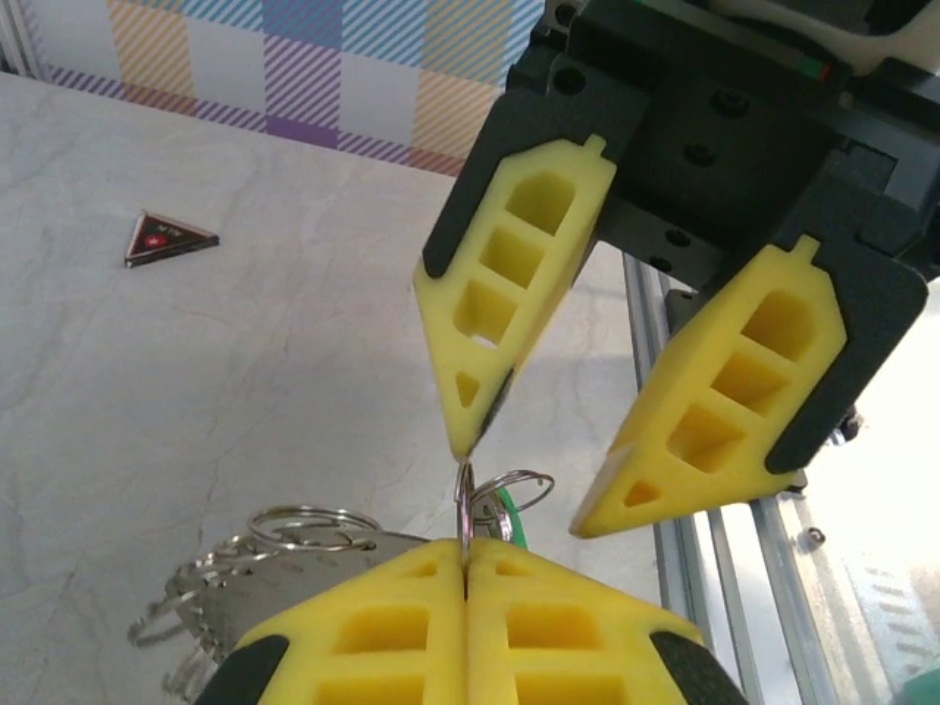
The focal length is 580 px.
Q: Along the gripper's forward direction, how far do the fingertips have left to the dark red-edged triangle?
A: roughly 363 millimetres
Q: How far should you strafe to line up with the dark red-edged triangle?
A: 228 millimetres to the left
